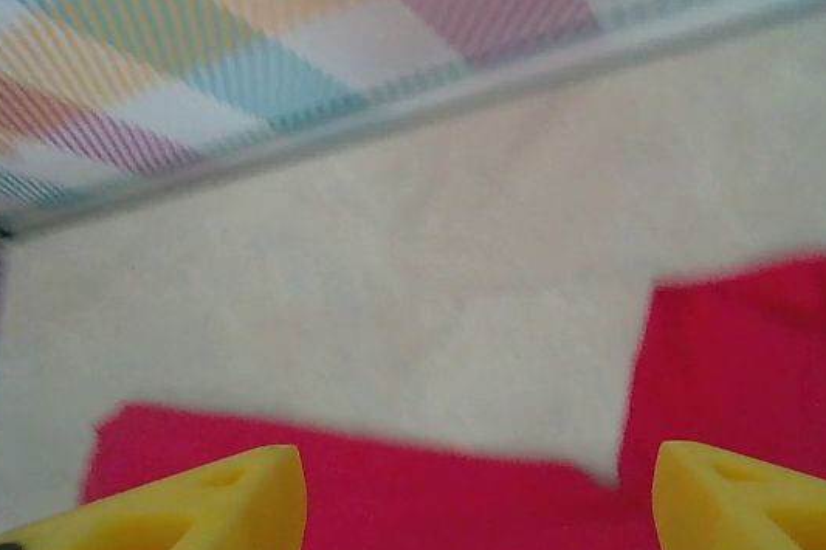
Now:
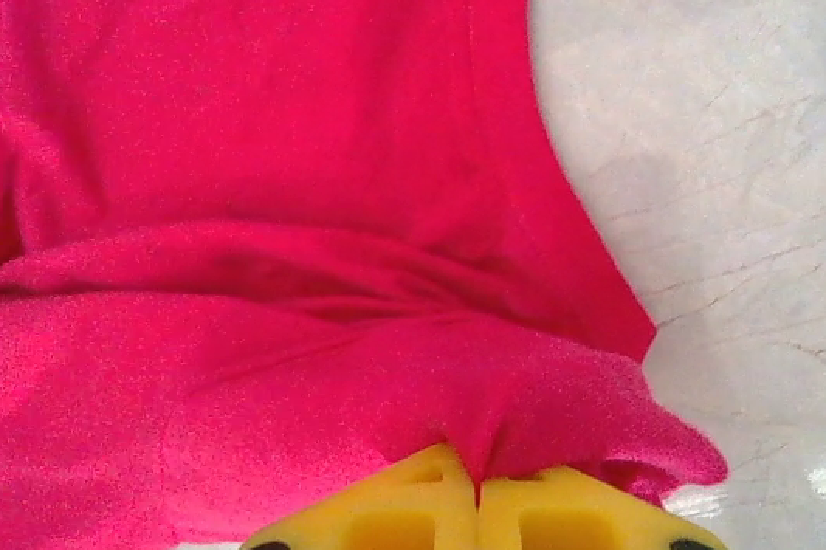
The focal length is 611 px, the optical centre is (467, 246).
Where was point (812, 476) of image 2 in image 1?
out of view
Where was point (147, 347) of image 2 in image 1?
out of view
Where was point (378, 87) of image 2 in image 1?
out of view
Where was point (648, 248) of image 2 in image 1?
out of view
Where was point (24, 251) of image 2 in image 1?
out of view
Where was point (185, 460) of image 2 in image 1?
out of view
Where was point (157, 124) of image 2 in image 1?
out of view
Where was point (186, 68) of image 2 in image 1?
out of view
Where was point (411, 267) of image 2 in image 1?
out of view
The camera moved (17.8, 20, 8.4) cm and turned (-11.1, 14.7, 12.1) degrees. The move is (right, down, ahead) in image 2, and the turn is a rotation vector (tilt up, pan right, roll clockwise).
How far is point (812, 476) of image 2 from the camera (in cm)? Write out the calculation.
Match in image 1: out of view, so can't triangulate
Depth ≈ 19.1 cm
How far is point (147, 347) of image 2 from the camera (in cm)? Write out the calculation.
Match in image 1: out of view, so can't triangulate
Depth ≈ 22.5 cm
